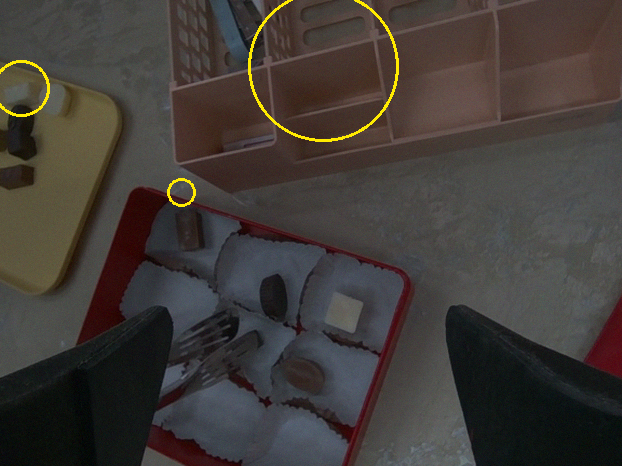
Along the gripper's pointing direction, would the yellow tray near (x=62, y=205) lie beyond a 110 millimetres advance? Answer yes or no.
Yes.

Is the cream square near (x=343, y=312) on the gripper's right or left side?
Right.

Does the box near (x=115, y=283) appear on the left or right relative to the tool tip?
Left.

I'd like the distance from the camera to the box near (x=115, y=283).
420 millimetres.

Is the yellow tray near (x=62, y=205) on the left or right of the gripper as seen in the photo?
Left.

